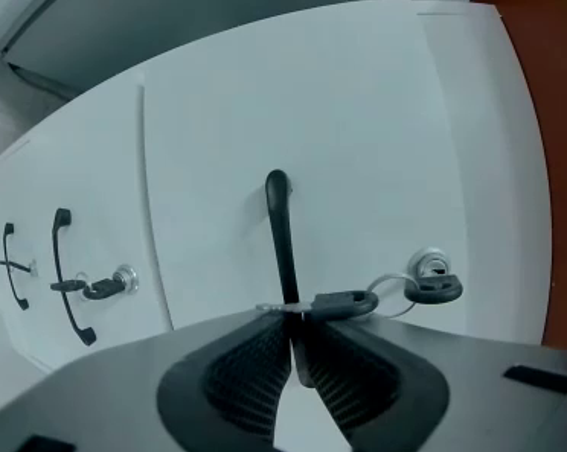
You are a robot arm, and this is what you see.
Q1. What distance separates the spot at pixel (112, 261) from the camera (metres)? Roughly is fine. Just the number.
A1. 0.15

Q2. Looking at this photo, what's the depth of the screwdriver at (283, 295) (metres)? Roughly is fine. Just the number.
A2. Not in frame.

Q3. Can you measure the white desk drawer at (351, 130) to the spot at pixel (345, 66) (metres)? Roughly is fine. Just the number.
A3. 0.04

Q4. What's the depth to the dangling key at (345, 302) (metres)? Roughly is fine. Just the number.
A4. 0.10

